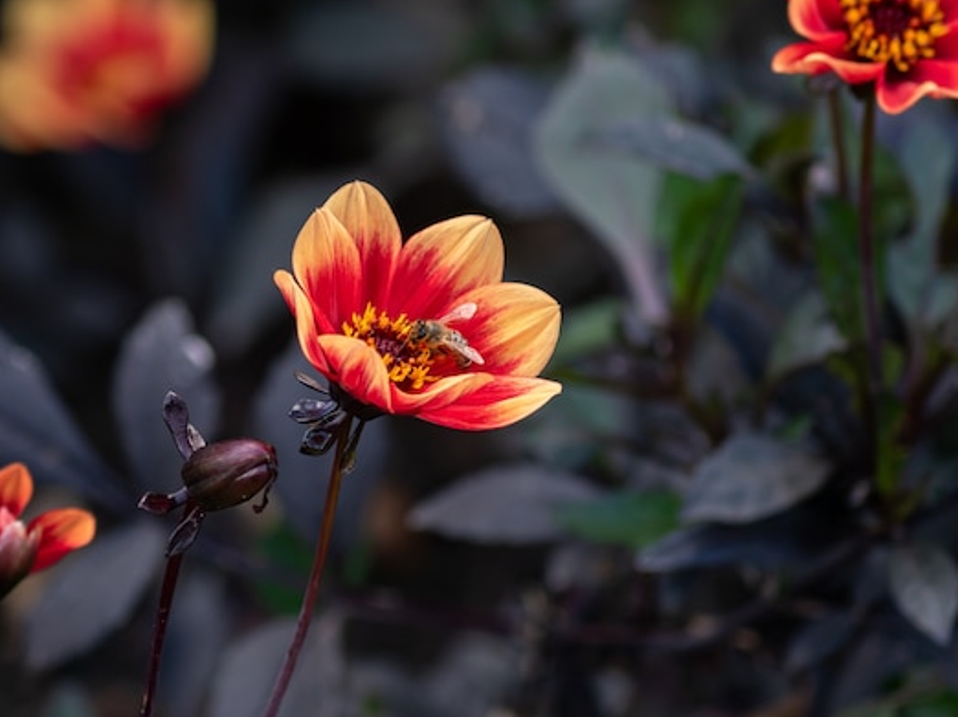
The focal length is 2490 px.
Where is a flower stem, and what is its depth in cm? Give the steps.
Position in the image: (870, 301)
Endpoints: (867, 99), (881, 488)
Apparent size = sqrt((881 - 867)**2 + (488 - 99)**2) = 389 px
Physical size ~ 9.9 cm
Distance from the camera = focal length * physical size / apparent size = 2490 * 9.9 / 389 = 63.4 cm
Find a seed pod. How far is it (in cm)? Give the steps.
Position in the image: (230, 474)
Endpoints: (184, 485), (278, 463)
Apparent size = sqrt((278 - 184)**2 + (485 - 463)**2) = 97 px
Physical size ~ 2.0 cm
Distance from the camera = focal length * physical size / apparent size = 2490 * 2.0 / 97 = 51.3 cm
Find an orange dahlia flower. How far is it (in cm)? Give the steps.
Position in the image: (419, 314)
Endpoints: (298, 244), (558, 391)
Apparent size = sqrt((558 - 298)**2 + (391 - 244)**2) = 299 px
Physical size ~ 6.7 cm
Distance from the camera = focal length * physical size / apparent size = 2490 * 6.7 / 299 = 55.8 cm
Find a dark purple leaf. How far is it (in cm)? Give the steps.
Position in the image: (151, 384)
Endpoints: (151, 488), (173, 299)
Apparent size = sqrt((173 - 151)**2 + (488 - 299)**2) = 190 px
Physical size ~ 5.4 cm
Distance from the camera = focal length * physical size / apparent size = 2490 * 5.4 / 190 = 70.8 cm
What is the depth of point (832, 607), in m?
0.70
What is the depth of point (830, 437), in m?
0.67
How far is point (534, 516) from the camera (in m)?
0.74
